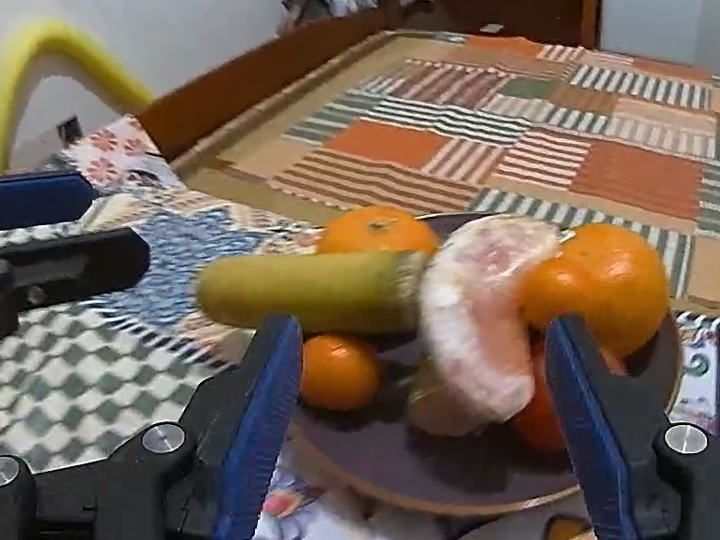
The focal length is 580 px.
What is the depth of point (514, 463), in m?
0.208
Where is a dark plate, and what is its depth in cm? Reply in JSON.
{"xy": [436, 480], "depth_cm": 20.1}
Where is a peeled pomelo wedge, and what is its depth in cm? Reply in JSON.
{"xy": [479, 316], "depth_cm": 21.1}
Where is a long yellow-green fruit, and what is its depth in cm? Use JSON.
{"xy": [309, 288], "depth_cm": 23.5}
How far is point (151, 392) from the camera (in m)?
0.257
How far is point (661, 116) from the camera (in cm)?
96.2
